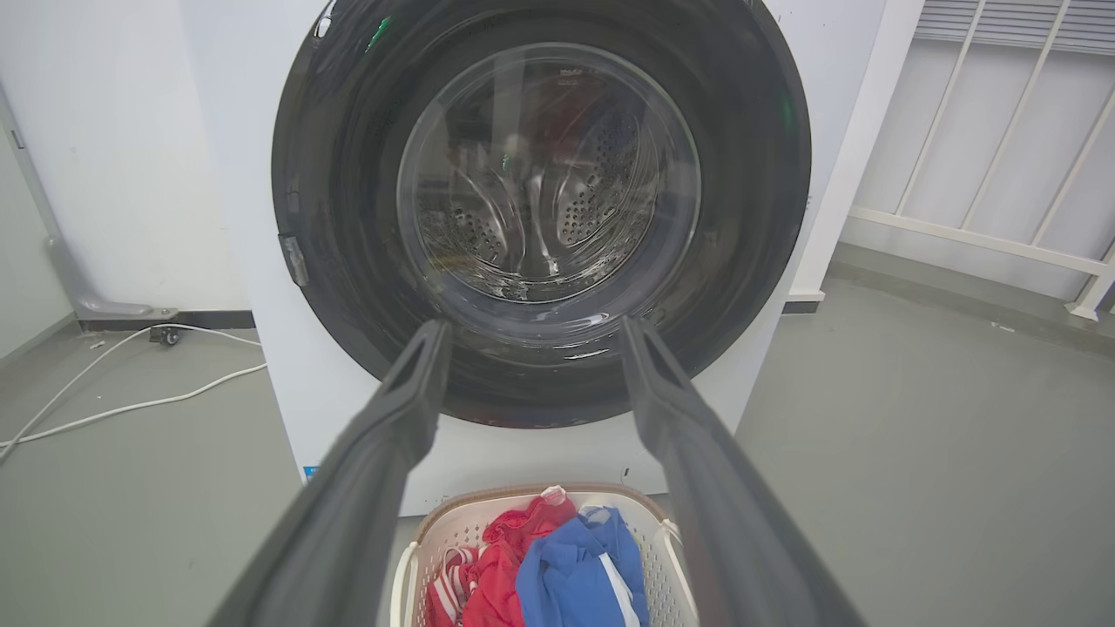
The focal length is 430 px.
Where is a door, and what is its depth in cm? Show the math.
Location: (349, 219)
Edges: (275, 214), (801, 214)
Size in pixels = 801 − 275 = 526 px
True size ≈ 47.8 cm
Depth = focal length × true size / size in pixels = 430 × 47.8 / 526 = 39.1 cm
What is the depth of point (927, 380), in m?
1.029
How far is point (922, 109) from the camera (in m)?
1.429
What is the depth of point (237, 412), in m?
0.818
